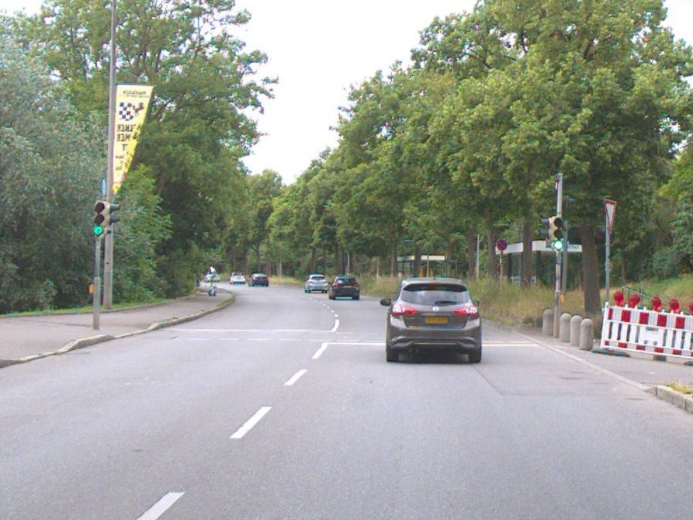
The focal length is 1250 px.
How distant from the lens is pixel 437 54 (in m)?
46.0

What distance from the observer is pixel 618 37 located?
35551 mm

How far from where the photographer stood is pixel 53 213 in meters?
47.6

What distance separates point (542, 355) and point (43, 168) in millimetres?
26810

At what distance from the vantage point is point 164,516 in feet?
27.1

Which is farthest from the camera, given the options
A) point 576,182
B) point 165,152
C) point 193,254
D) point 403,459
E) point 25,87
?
point 193,254

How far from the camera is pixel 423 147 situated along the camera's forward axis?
42.7 m

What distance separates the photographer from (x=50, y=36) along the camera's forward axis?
66806mm

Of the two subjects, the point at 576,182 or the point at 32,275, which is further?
the point at 32,275

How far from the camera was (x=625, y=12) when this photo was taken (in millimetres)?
37354

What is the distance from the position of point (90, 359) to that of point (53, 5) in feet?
153

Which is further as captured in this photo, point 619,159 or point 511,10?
point 511,10

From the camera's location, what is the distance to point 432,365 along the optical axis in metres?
21.7

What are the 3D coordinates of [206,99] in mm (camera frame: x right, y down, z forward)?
(-7942, -8730, 72987)

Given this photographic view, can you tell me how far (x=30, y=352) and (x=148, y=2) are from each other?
39555 millimetres

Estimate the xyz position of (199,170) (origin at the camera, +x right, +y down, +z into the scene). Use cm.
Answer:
(-702, -410, 6132)

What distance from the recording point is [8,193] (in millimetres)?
46256

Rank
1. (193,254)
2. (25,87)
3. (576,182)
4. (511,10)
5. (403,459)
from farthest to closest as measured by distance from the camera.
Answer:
(193,254) → (25,87) → (511,10) → (576,182) → (403,459)

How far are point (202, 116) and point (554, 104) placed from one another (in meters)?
33.7

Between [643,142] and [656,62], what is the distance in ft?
8.17

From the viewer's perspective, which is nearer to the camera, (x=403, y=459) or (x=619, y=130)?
(x=403, y=459)

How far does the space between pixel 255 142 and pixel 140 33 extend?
30.2 ft

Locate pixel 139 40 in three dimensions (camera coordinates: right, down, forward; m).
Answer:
(-10.23, -10.40, 63.99)
